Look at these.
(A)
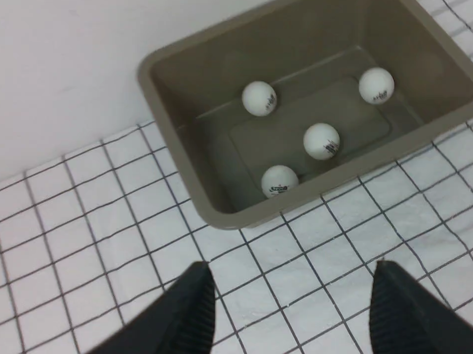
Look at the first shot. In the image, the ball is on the right.
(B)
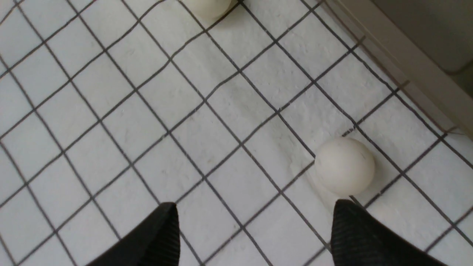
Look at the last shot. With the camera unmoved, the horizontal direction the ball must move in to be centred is left.
